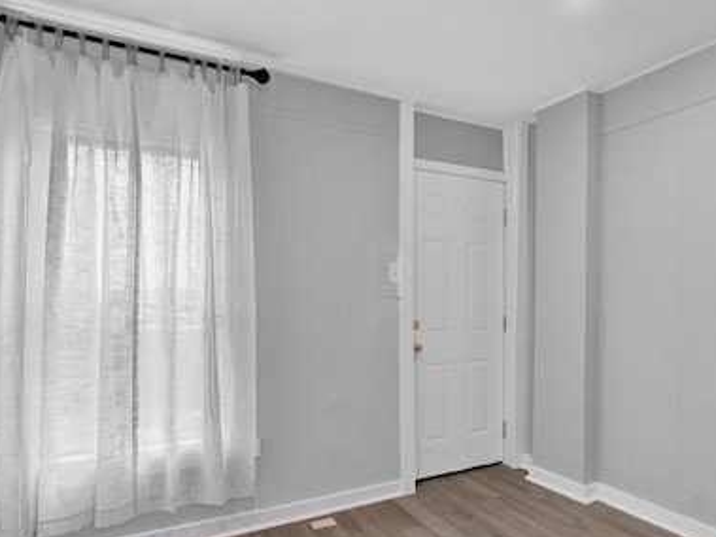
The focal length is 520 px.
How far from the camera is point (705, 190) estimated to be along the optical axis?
268cm

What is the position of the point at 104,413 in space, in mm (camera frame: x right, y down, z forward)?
(-1182, 694, 2579)

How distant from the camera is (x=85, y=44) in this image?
2.71 meters

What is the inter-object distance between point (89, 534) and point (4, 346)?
1001 millimetres

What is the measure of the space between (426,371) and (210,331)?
160 centimetres

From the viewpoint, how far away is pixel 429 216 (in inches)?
147

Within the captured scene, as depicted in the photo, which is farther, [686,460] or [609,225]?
[609,225]

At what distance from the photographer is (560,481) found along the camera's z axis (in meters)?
3.34

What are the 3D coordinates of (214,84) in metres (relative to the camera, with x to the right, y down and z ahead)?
(-0.74, -0.97, 2.94)

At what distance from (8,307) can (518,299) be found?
10.2 feet

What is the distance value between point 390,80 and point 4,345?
2.46 metres

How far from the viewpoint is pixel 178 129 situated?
2816 mm

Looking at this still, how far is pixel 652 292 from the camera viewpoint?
294 centimetres

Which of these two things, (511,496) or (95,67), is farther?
(511,496)

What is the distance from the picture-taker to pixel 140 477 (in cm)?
267

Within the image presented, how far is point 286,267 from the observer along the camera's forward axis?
10.3ft

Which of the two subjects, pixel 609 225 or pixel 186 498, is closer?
pixel 186 498

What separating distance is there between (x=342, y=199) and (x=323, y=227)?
0.22 meters

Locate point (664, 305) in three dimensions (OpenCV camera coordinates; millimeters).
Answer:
(1797, 217, 2870)

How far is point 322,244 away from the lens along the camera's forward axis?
3.26 m

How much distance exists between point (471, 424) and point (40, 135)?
3168 mm
